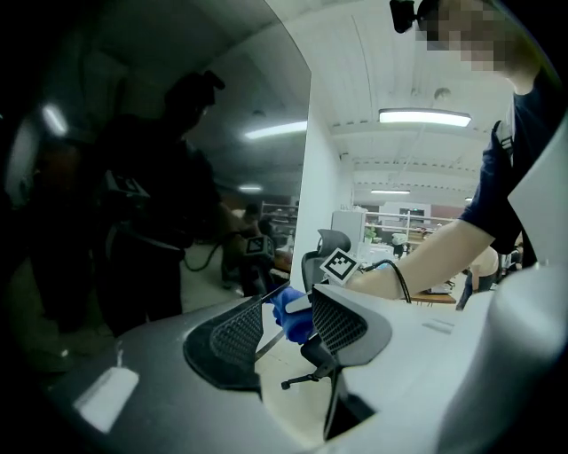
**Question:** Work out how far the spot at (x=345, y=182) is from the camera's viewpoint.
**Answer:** The depth is 270 cm.

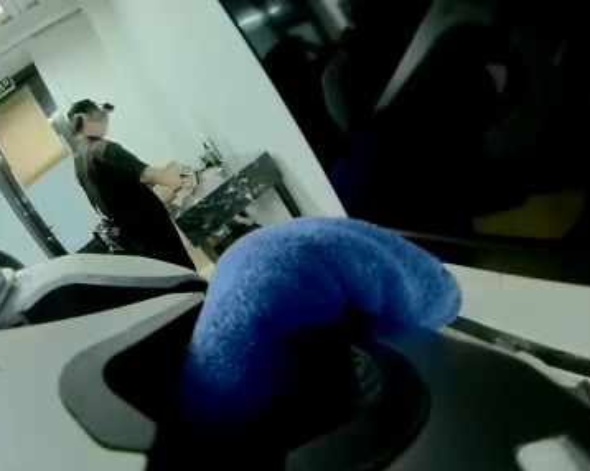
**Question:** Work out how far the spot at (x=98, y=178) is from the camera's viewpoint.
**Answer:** The depth is 99 cm.

